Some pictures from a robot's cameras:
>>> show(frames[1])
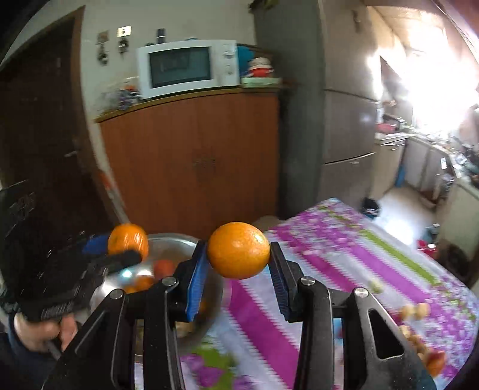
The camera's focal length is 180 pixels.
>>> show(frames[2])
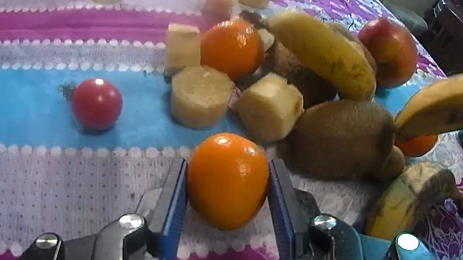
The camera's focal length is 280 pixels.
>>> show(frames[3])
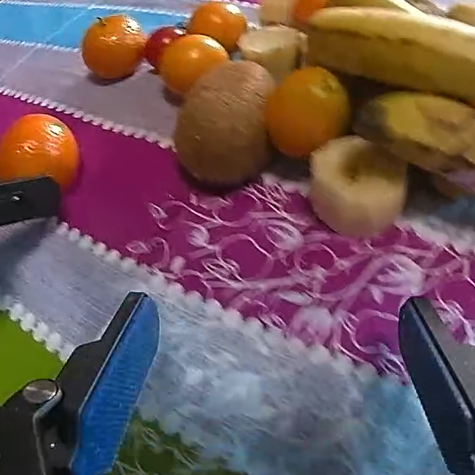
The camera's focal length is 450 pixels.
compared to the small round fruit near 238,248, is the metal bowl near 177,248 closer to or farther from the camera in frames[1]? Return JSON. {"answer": "farther"}
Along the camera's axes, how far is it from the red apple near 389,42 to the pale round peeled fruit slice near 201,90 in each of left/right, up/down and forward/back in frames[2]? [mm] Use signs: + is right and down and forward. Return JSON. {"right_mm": -157, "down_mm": 45, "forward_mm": -55}
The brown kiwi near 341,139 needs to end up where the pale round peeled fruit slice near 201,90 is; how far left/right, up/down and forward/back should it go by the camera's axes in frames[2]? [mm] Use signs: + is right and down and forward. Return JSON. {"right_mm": -76, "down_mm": -27, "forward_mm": 16}
